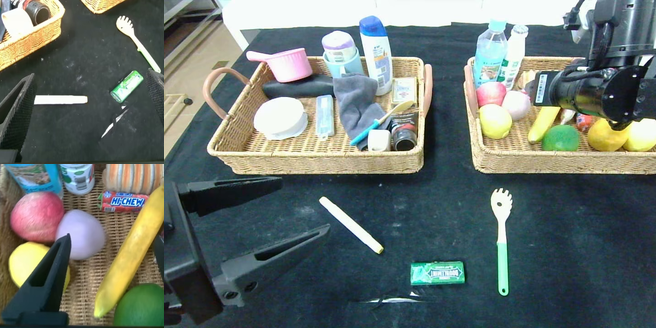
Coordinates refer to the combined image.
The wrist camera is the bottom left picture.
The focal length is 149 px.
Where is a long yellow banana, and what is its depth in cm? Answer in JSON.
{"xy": [139, 246], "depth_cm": 19.8}
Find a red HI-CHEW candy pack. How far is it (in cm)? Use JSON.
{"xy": [124, 201], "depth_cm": 22.8}
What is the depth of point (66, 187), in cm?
23.4
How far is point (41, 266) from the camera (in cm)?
8.9
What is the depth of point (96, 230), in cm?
19.1
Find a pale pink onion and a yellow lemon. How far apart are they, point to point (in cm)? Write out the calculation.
Pale pink onion: at (81, 234), depth ≈ 18.0 cm
Yellow lemon: at (31, 262), depth ≈ 16.5 cm
Gap in the image plane ≈ 6.4 cm
Depth gap = 18.0 - 16.5 = 1.5 cm
Distance = √(gap in the image plane² + depth gap²) = √(6.4² + 1.5²) = 6.6 cm
